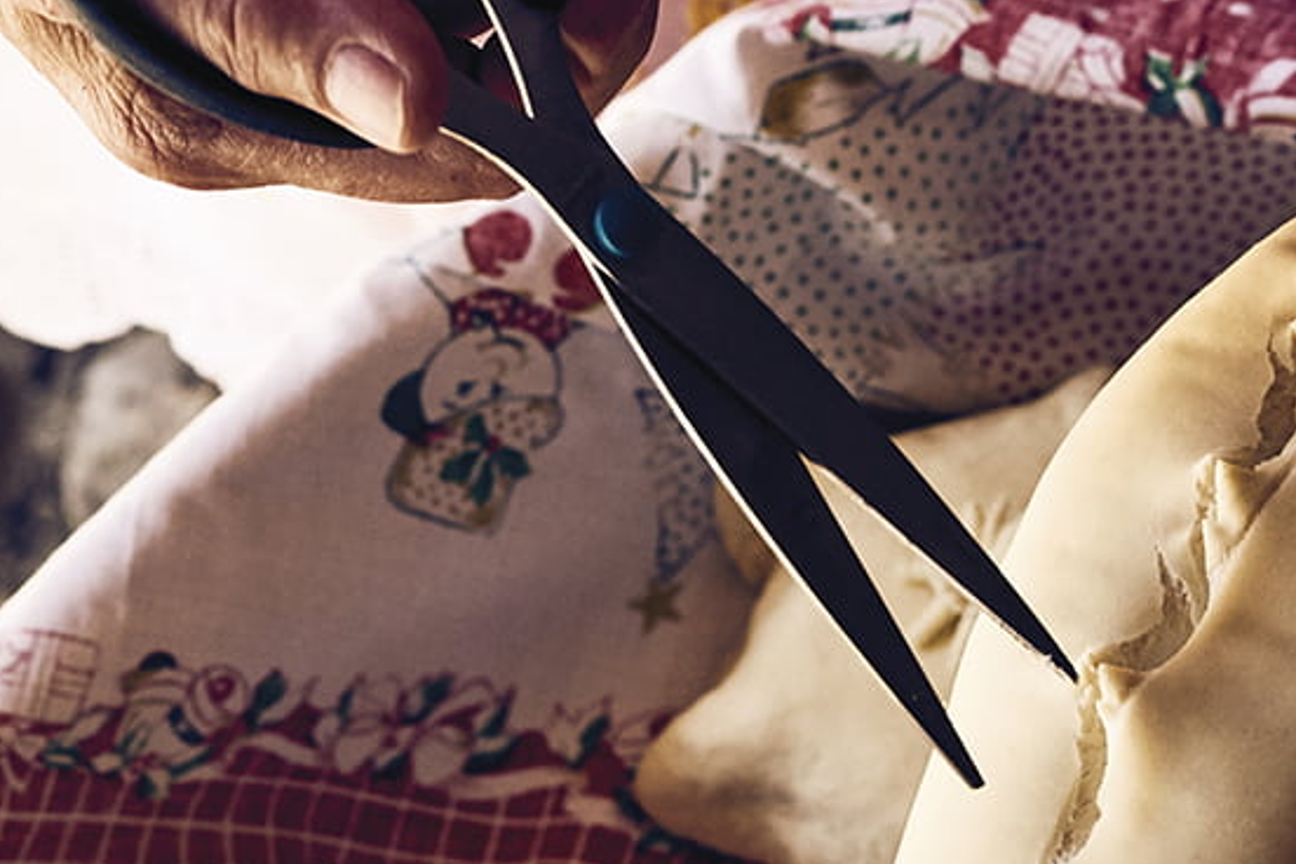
Between the spot at <839, 184> and the scissor blade near <799, 527>, the more distant from the lens is the spot at <839, 184>.
The straight-line distance between the scissor blade near <799, 527> and the pair of scissors near <548, 123> is 7.2 cm.
The estimated distance from the spot at <839, 184> to the spot at <574, 675> is 12.5 cm.
The estimated distance from the spot at <158, 527> to the spot at <367, 55> is 22.6 cm.
The camera sees the spot at <574, 675> at a depth of 72.5 cm.
In this image, the depth of the pair of scissors is roughly 48.8 cm.
Looking at the spot at <367, 55> and the spot at <158, 527>, the one further back is the spot at <158, 527>.
